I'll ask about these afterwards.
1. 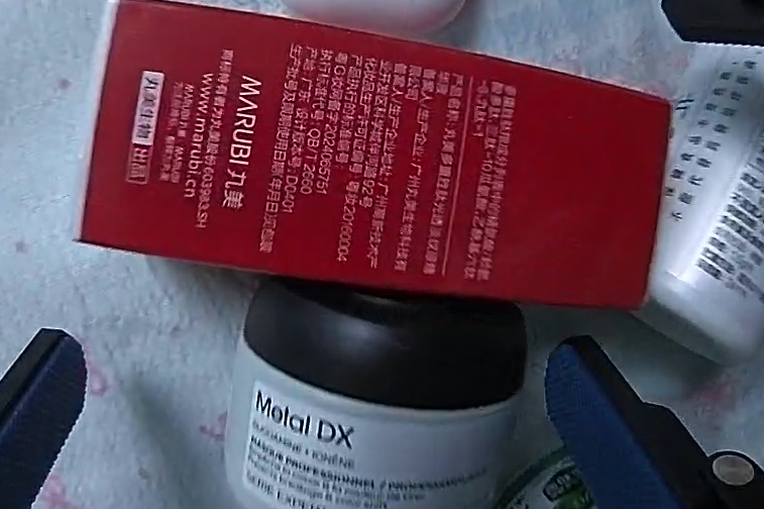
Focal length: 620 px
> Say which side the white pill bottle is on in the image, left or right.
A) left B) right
B
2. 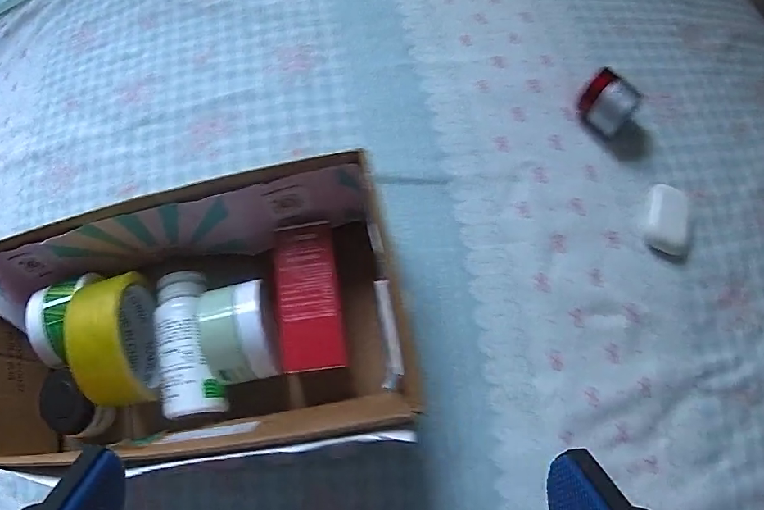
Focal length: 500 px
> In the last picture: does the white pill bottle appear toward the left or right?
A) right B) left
B
